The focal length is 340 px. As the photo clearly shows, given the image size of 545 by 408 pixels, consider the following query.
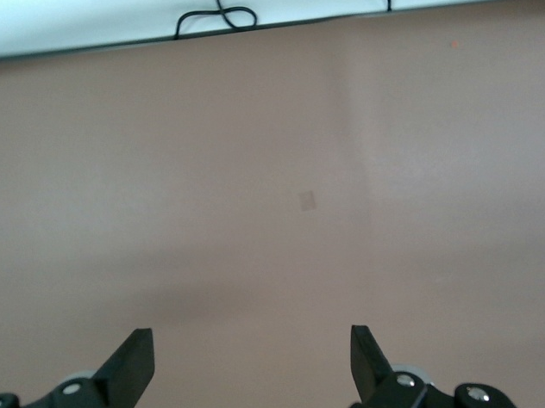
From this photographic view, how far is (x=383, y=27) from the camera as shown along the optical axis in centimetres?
52.3

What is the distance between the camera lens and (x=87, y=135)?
543 millimetres

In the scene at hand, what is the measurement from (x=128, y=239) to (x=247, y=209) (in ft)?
0.659

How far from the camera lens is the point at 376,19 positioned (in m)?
0.524

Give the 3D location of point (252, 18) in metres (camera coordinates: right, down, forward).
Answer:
(-0.031, -0.288, 0.518)

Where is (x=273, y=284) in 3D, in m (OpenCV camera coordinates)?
(0.002, 0.130, 0.536)

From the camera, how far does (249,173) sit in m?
0.535

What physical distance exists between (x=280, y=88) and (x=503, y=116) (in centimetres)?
35.3

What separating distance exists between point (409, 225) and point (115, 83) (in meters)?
0.523

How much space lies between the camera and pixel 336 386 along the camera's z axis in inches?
21.05

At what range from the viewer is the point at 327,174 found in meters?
0.531

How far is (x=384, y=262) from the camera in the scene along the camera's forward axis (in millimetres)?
529

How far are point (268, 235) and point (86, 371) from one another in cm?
37.8

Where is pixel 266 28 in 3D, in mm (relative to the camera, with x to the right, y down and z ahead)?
(-10, -279, 531)

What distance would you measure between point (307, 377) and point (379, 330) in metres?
0.140

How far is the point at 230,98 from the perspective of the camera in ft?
1.751

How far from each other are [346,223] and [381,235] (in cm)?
5.9

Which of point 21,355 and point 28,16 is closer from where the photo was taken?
point 28,16

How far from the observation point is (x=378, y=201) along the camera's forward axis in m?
0.528
